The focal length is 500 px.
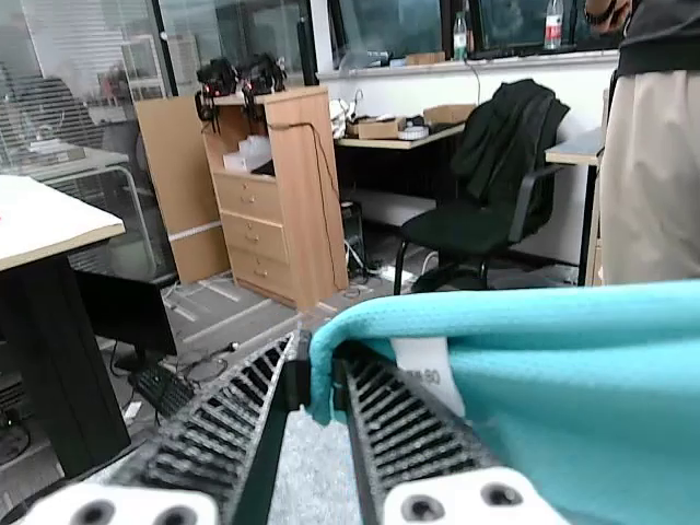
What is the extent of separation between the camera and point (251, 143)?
219.0 centimetres

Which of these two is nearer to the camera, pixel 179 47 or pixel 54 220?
pixel 54 220

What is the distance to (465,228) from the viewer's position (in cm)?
180.7

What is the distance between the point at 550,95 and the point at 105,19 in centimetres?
190.8

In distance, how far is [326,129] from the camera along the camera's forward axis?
2049 mm

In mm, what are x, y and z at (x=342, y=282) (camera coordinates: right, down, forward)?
(31, 120, 2289)

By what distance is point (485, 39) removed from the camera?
2.395 metres

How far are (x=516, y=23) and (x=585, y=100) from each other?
0.576 meters

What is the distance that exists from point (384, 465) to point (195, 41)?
280.2cm

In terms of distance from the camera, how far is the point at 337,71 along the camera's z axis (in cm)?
283.6

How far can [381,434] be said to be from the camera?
9.0 centimetres

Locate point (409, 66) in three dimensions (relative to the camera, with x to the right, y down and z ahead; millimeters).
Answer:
(369, -958, 2508)

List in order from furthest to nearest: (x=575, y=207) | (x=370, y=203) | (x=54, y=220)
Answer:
(x=370, y=203), (x=575, y=207), (x=54, y=220)

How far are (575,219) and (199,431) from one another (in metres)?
2.245

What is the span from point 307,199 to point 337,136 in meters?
0.375

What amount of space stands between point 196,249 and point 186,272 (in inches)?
5.07

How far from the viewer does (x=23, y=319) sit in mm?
1203

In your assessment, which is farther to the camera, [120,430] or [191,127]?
[191,127]

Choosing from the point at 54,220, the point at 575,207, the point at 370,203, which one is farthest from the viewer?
the point at 370,203

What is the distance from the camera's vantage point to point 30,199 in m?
1.559

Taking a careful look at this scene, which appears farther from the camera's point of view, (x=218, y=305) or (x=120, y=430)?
(x=218, y=305)

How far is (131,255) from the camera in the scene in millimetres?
2501

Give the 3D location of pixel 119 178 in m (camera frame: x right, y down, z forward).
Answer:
(-1.031, -0.371, 2.380)
